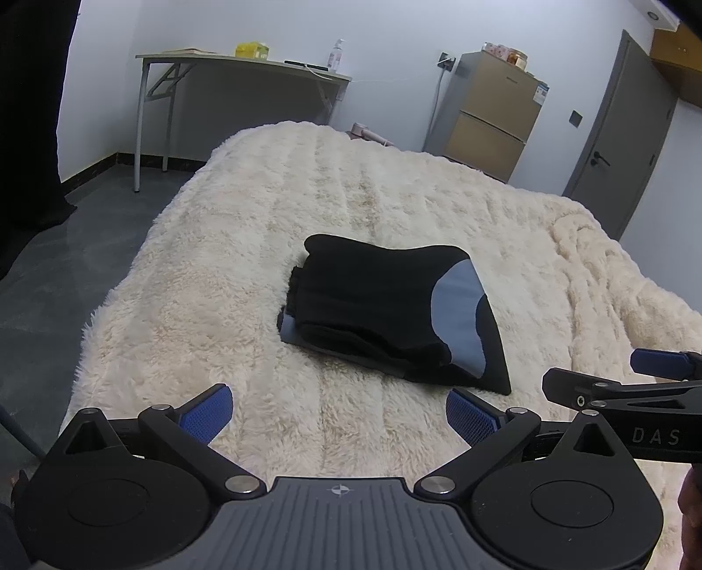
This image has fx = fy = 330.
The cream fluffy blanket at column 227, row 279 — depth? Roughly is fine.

0.30 m

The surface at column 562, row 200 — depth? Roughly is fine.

0.89 m

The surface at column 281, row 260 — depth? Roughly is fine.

0.36 m

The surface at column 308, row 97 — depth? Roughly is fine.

1.51 m

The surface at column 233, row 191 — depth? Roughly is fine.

0.43 m

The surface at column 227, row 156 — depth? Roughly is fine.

0.55 m

